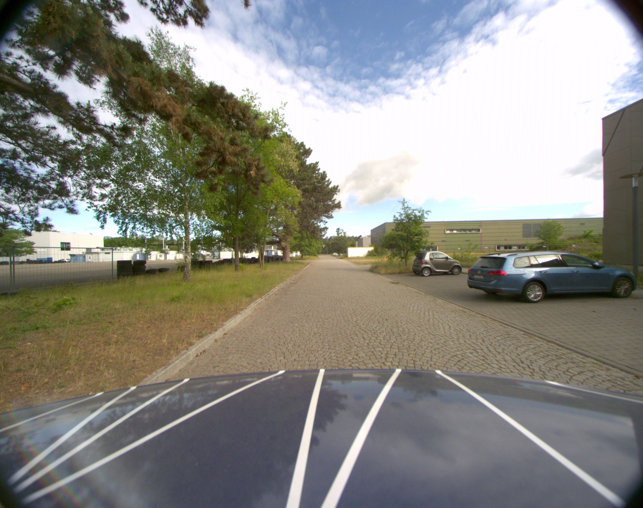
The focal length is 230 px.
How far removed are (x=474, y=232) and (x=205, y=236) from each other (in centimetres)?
7518

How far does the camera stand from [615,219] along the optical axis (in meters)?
14.8

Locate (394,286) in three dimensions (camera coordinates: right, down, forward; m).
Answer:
(3.71, 1.55, 11.73)

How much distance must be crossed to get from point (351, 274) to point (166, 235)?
11806 millimetres

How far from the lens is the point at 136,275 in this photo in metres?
12.8

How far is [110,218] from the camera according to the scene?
28.1ft

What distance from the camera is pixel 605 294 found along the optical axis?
655 cm

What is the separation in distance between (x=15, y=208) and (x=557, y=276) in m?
16.5

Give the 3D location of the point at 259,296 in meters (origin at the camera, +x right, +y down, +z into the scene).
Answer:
(-2.27, 1.44, 8.18)

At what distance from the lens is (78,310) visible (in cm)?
560

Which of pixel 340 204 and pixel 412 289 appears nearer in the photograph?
pixel 412 289

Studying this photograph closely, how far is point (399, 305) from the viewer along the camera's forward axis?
723 centimetres

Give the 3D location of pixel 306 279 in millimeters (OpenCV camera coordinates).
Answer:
(-1041, 1505, 14675)

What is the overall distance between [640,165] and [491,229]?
63.7m

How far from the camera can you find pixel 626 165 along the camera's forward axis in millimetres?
14010

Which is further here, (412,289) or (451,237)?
(451,237)

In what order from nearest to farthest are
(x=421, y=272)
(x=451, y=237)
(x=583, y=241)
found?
(x=421, y=272) → (x=583, y=241) → (x=451, y=237)

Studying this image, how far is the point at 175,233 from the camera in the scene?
1019 cm

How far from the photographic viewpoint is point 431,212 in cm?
1706

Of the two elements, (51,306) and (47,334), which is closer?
(47,334)

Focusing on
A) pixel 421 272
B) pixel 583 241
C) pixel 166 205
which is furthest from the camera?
pixel 583 241

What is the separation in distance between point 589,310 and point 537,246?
66.8 m

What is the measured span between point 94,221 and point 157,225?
77.2 inches
